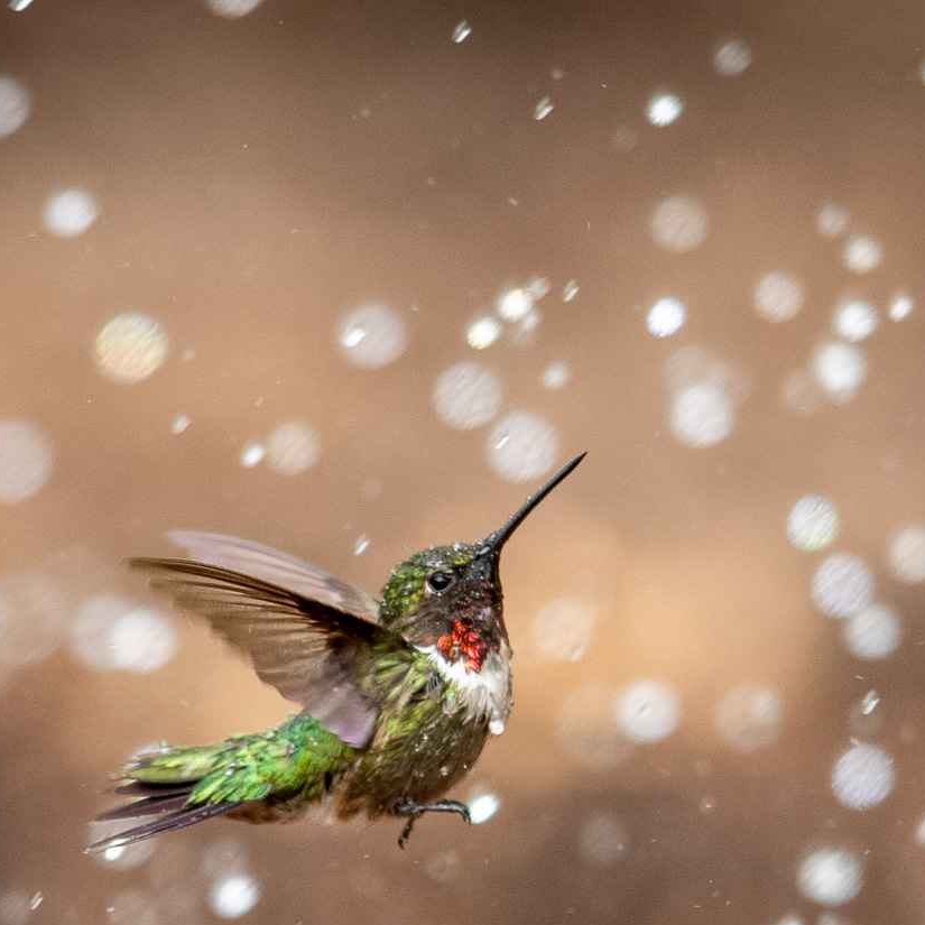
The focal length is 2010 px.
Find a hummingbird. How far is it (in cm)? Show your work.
Pixel: (341, 684)
Endpoints: (100, 817), (582, 460)
Apparent span = sqrt((582 - 100)^2 + (817 - 460)^2) = 600 px
Actual span: about 8.0 cm
Depth = focal length * actual span / apparent span = 2010 * 8.0 / 600 = 26.8 cm
